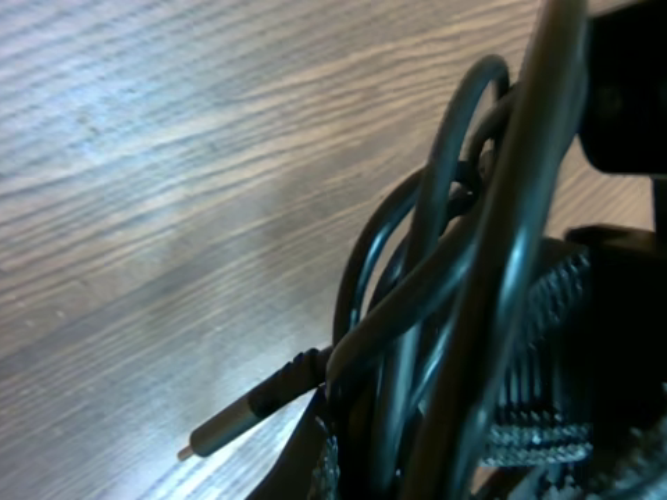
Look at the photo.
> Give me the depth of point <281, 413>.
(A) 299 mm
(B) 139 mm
A
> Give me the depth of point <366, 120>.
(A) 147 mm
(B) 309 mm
B
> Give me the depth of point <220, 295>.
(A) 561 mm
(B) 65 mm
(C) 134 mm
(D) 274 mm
D
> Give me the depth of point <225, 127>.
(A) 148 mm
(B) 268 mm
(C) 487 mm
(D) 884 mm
B
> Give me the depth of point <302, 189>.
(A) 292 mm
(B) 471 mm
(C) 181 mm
A
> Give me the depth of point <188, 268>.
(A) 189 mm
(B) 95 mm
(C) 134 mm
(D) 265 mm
D
